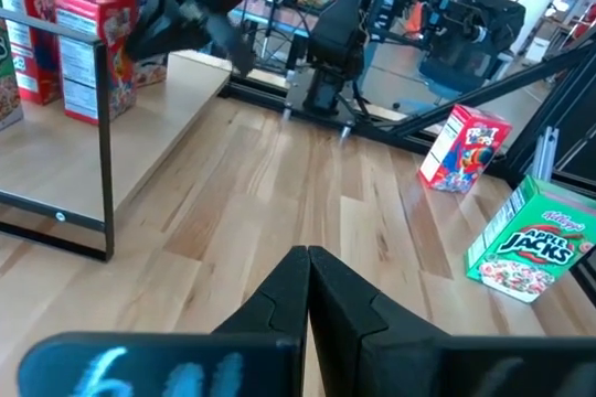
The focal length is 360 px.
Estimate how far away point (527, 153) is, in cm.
60.7
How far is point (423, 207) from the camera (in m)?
0.497
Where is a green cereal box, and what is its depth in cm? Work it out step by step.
Position in the image: (549, 224)
Opposite edges: (498, 290), (576, 194)
Apparent size = √((576 - 498)² + (290 - 194)²) = 124 px
True size ≈ 12.5 cm
Depth = focal length × true size / apparent size = 360 × 12.5 / 124 = 36.3 cm
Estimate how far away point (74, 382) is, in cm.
3.6
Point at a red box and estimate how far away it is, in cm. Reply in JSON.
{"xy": [34, 43], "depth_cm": 34.0}
